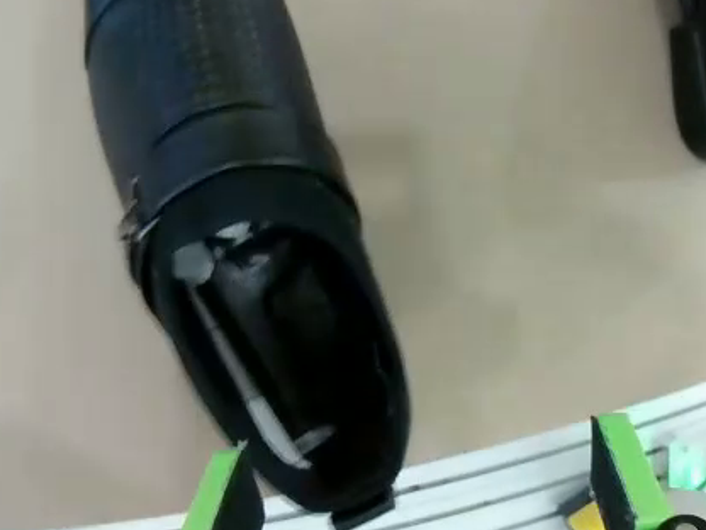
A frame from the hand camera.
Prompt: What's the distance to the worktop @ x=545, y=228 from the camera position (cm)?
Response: 29 centimetres, roughly.

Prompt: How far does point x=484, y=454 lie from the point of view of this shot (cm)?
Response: About 45 centimetres.

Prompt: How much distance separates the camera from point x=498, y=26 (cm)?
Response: 27 centimetres from the camera.

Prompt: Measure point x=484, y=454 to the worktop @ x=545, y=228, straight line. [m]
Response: The distance is about 0.23 metres.

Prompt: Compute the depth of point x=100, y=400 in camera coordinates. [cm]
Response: Roughly 27 centimetres.

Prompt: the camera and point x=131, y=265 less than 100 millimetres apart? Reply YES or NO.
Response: NO

